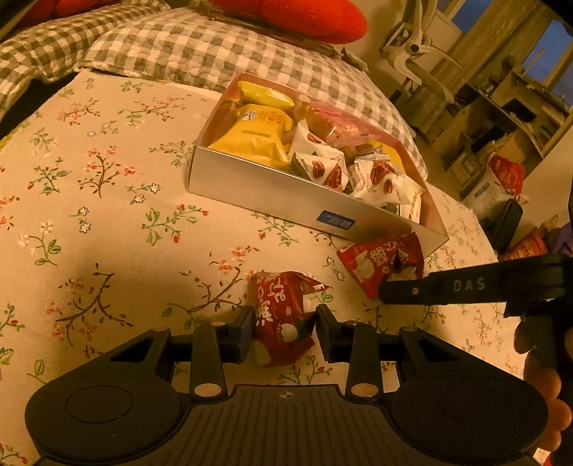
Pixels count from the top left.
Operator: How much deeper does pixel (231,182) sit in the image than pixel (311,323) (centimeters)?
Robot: Around 5.5 centimeters deeper.
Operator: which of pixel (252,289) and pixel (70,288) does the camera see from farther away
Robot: I'd go with pixel (252,289).
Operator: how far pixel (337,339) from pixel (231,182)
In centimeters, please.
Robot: ~13.6 centimeters
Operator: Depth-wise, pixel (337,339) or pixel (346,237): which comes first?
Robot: Pixel (337,339) is nearer.
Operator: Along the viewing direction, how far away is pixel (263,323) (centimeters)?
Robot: 13.1 centimeters, roughly.
